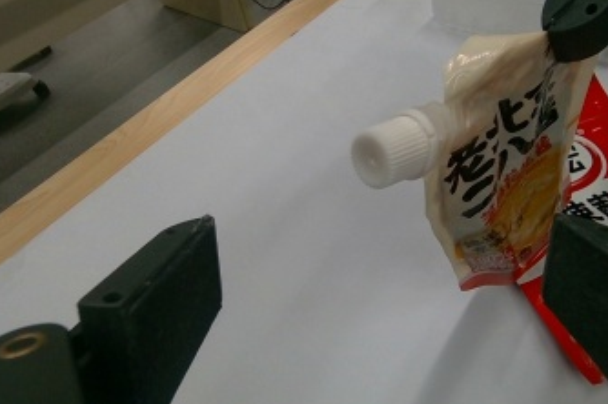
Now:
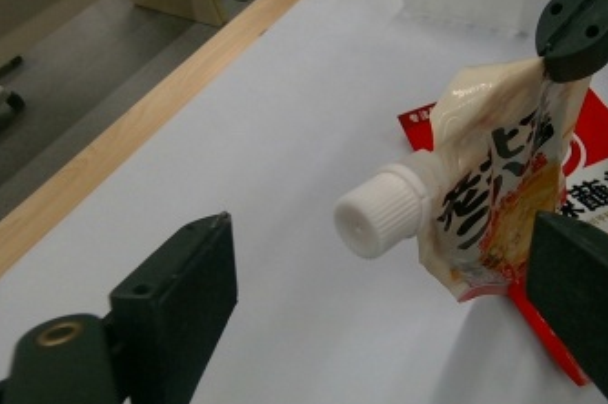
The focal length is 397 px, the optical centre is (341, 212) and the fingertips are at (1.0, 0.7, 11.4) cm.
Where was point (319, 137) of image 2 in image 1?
[340, 133]
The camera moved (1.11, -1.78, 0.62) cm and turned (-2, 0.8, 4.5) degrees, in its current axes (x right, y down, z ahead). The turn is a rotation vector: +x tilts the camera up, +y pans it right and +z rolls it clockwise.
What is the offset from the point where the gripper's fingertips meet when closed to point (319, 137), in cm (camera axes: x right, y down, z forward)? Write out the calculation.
In image 1: (340, 133)
Lens distortion: small
With the camera's turn undone = (340, 133) rotated by (2, -0.8, -4.5) degrees = (328, 119)
Shift in y = 119 − 137 = -18 px
Pixels from centre = 119 − 212 = -93 px
Depth = (focal length × move down − pixels from centre × move ahead) ÷ shift = (397 × (-1.78) − (-93) × 0.62) ÷ (-18) = (-706.66 − (-57.66)) ÷ (-18) = -649 ÷ (-18) = 36.1 cm
Right of the camera = (x − centre x) × depth ÷ focal length = (319 − 341) × 36.1 ÷ 397 = -2.0 cm
Down from the camera = (y − centre y) × depth ÷ focal length = (137 − 212) × 36.1 ÷ 397 = -6.8 cm
Offset = (right, down, depth) − fingertips = (-2.0, -6.8, 36.1) − (1.0, 0.7, 11.4) = (-3.0, -7.5, 24.7) cm
Between the fingers? no
